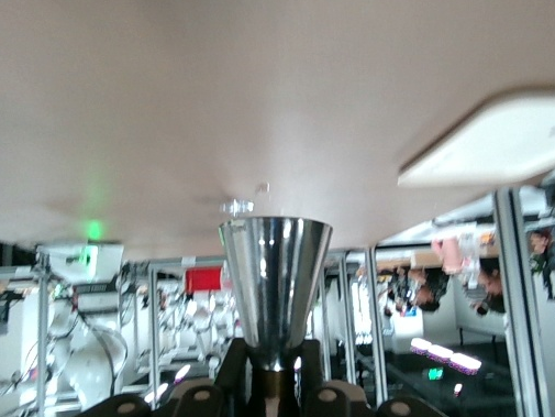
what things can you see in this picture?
a shiny metal cup, a gripper, a table surface, a white board-like thing, small clear objects, metal frames, robot arms and some people in the background.
Can you tell how much farther the camera is from pixel x=332, y=53 than from pixel x=278, y=272? No need to be exact.
~7 inches
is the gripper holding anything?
yeah, it's holding a silver cone-shaped metal cup by its narrow end.
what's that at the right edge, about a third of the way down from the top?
a flat white board-like thing with rounded corners
